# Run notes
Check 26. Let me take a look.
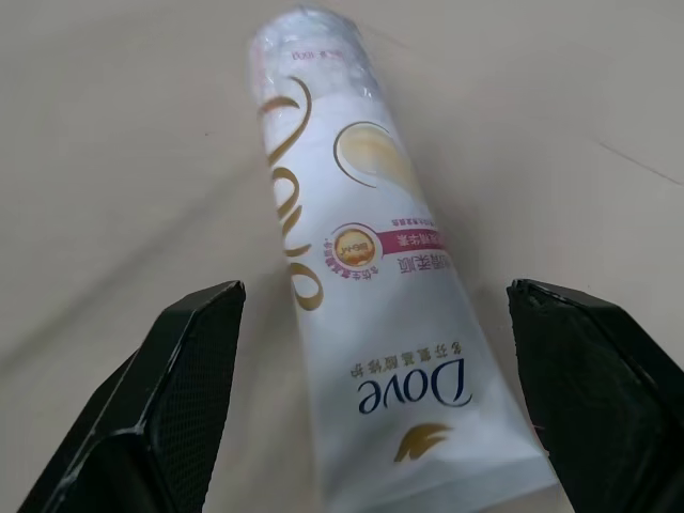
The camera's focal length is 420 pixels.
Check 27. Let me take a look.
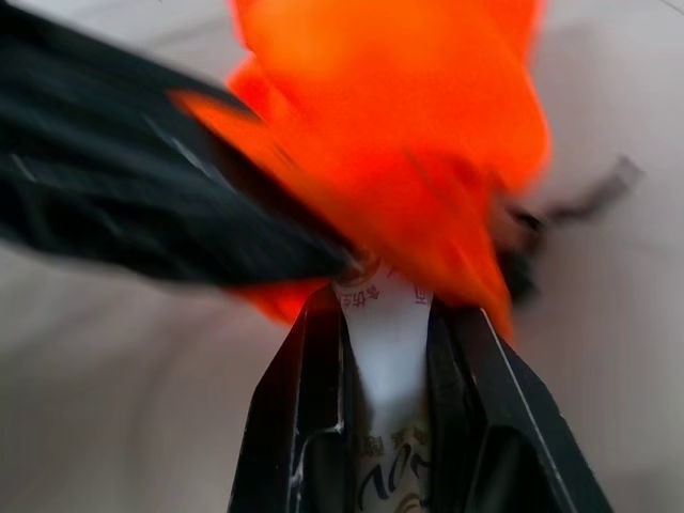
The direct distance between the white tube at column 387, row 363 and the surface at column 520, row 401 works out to 20 millimetres.
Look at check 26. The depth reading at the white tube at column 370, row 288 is 104 millimetres.
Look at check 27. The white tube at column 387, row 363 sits 69 millimetres from the camera.
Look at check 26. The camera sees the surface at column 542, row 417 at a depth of 78 millimetres.
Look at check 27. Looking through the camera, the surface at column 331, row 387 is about 61 millimetres away.
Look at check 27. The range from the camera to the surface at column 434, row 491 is 64 millimetres.
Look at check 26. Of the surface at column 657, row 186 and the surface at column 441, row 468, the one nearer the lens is the surface at column 441, row 468.
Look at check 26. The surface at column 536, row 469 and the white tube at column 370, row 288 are 53 millimetres apart.
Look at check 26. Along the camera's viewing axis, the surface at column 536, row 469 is 88 millimetres out.
